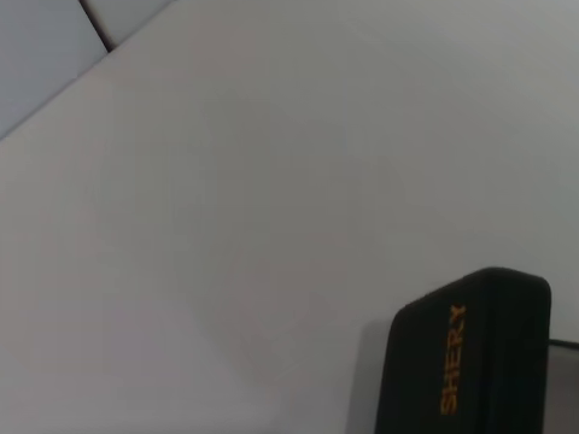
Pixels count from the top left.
What's the range from the camera to the surface at (215,145)? A rough figure will do. Tell me briefly. -> 585 millimeters or so.
Is the distance from the camera to the surface at (189,21) greater than the distance to the surface at (572,265)? -> Yes.
Depth of the surface at (308,9) from the viewer? A rough figure will do. Tell me briefly. -> Approximately 636 millimeters.
does the surface at (527,251) sit further than 1000 millimeters away from the lens -> No.
